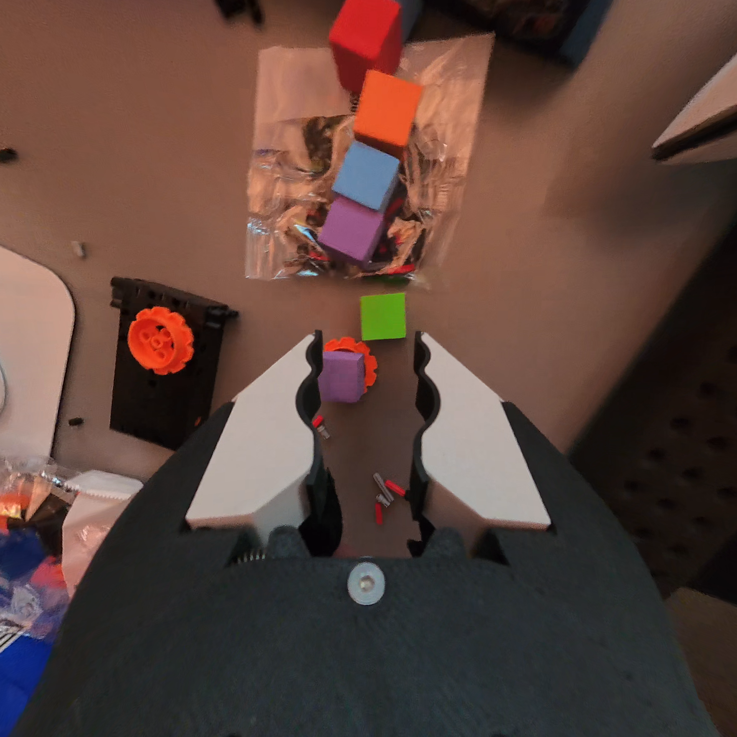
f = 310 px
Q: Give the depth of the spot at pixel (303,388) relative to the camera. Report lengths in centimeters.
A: About 9.8 cm
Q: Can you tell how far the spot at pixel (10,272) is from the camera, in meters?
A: About 0.223 m
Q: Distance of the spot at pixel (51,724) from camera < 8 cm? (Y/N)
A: Y
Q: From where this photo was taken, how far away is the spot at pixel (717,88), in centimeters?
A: About 10.9 cm
